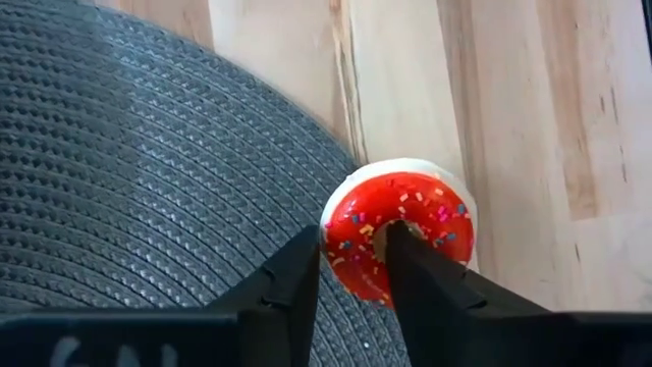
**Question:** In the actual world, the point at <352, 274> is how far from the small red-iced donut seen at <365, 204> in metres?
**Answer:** Roughly 0.022 m in a straight line.

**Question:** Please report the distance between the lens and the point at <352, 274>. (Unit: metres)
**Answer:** Somewhere near 0.098 m.

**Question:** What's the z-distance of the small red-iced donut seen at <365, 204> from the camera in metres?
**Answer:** Close to 0.095 m.

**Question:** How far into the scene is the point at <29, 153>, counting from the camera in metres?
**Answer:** The camera is 0.104 m from the point at <29, 153>.

